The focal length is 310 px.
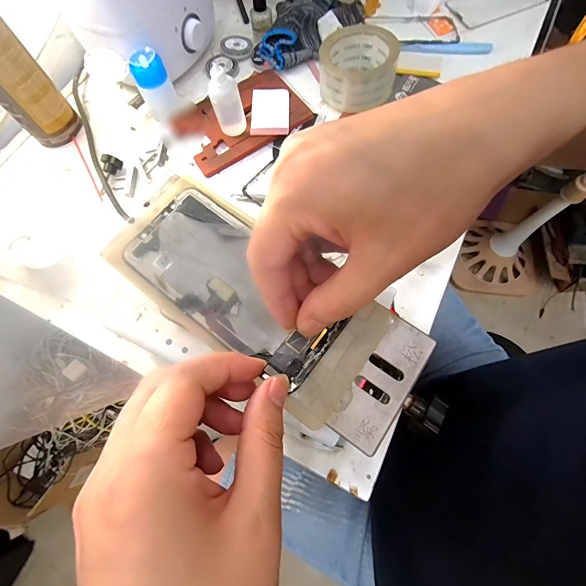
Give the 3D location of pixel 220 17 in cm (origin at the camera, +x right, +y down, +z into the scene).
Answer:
(-11.6, -44.2, 49.5)

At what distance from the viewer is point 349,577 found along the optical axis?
17.12 inches

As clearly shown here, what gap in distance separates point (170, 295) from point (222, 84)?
0.945ft

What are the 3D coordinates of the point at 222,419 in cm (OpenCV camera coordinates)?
(-3.7, 6.6, 16.1)

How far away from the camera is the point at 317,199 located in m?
0.112

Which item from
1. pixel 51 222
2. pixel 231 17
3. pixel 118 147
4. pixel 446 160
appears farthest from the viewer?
pixel 231 17

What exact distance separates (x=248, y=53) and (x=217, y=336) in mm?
483

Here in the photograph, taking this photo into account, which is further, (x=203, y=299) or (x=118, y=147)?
(x=118, y=147)

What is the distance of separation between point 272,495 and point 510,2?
731 mm

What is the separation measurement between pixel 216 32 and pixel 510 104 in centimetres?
54.9

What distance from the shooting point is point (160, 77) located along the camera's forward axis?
0.386 metres

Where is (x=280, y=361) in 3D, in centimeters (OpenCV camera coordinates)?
(-0.7, 3.8, 17.2)

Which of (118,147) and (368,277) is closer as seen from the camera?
(368,277)

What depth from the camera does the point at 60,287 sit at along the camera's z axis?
34.8cm

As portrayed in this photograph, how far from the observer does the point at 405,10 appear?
18.86 inches

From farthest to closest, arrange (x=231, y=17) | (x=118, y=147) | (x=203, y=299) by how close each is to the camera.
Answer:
1. (x=231, y=17)
2. (x=118, y=147)
3. (x=203, y=299)

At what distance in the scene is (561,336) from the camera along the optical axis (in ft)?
3.361

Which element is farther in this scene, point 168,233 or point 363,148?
point 168,233

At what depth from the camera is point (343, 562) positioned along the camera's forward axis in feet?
1.433

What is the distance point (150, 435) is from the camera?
10.7cm

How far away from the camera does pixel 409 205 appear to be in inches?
4.37

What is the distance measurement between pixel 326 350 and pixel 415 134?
11.3 cm

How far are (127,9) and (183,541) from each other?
0.490 metres
